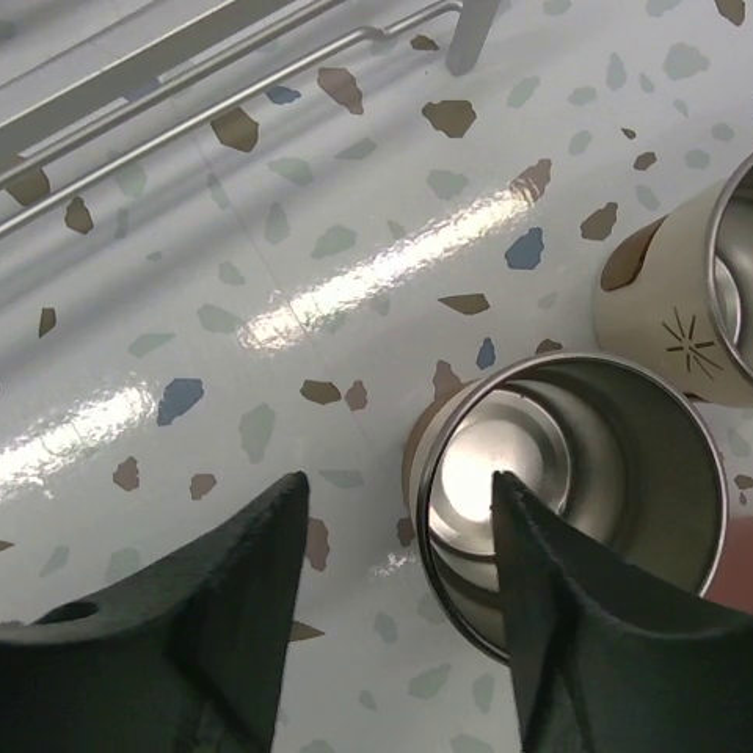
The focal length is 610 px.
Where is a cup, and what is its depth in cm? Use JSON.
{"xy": [615, 451], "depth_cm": 19.1}
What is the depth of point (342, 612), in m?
0.215
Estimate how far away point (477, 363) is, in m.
0.225
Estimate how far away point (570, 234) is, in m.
0.232
